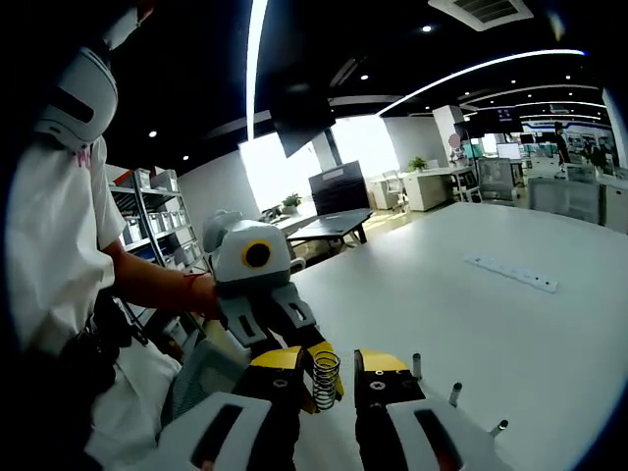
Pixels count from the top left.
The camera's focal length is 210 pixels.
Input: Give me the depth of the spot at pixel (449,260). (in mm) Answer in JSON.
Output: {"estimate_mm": 533}
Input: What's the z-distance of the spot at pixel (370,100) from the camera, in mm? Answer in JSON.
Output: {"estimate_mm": 3696}
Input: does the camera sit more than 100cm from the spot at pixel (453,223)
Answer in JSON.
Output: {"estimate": false}
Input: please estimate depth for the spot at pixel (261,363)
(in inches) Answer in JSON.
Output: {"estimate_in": 3.4}
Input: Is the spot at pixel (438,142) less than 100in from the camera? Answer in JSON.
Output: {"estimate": false}
